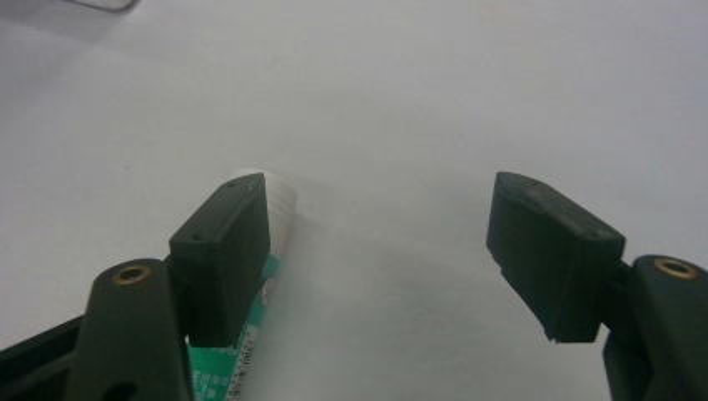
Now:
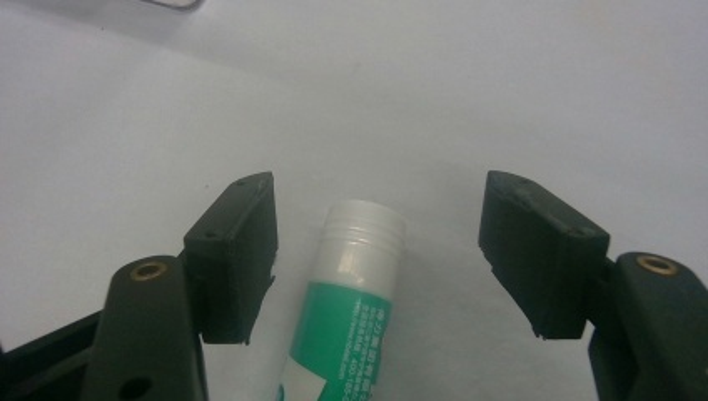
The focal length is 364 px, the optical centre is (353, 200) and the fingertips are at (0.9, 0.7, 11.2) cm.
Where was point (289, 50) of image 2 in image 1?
[213, 47]
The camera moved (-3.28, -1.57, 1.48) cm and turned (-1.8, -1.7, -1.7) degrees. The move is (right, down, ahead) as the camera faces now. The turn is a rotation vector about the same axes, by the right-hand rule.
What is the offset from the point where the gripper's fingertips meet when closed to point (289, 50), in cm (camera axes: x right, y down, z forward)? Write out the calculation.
In image 1: (213, 47)
Lens distortion: small
With the camera's turn undone = (213, 47) rotated by (1.8, 1.7, 1.7) degrees = (228, 31)
Disparity in x = 228 − 289 = -61 px
Pixels from centre = 228 − 353 = -125 px
Depth = (focal length × move right − pixels from centre × move ahead) ÷ disparity = (364 × (-3.28) − (-125) × 1.48) ÷ (-61) = (-1193.92 − (-185)) ÷ (-61) = -1008.92 ÷ (-61) = 16.5 cm
Right of the camera = (x − centre x) × depth ÷ focal length = (289 − 353) × 16.5 ÷ 364 = -2.9 cm
Down from the camera = (y − centre y) × depth ÷ focal length = (50 − 200) × 16.5 ÷ 364 = -6.8 cm
Offset = (right, down, depth) − fingertips = (-2.9, -6.8, 16.5) − (0.9, 0.7, 11.2) = (-3.8, -7.5, 5.3) cm
Would the fingertips close on that exact spot? no
